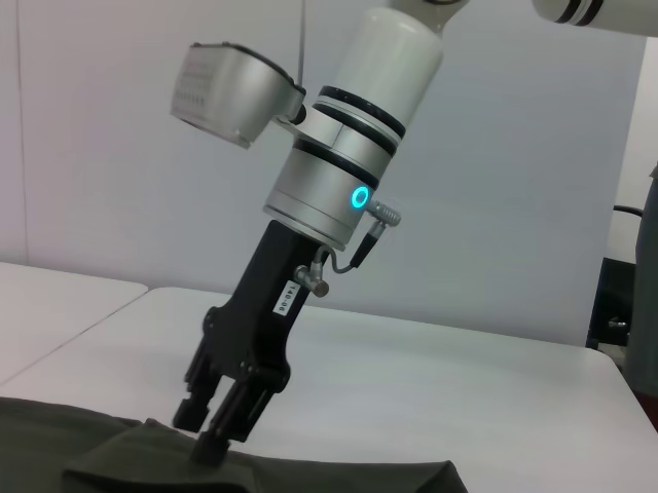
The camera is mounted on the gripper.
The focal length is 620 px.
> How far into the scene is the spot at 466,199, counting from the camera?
77.0 cm.
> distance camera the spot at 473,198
The camera is 76.8 cm from the spot at 473,198.
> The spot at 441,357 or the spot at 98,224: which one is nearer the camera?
The spot at 441,357 sits closer.
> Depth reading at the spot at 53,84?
I'd say 81.2 cm.
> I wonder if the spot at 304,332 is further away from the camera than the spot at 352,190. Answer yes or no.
Yes.
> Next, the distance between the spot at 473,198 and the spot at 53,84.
They're about 55.2 cm apart.
